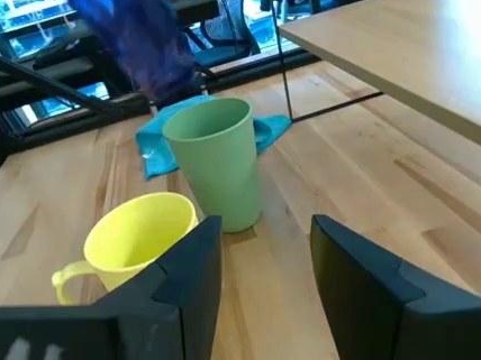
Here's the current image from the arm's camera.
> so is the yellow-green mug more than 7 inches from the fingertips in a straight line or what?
Yes.
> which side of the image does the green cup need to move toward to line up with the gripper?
Right.
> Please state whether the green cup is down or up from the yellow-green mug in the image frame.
Up.
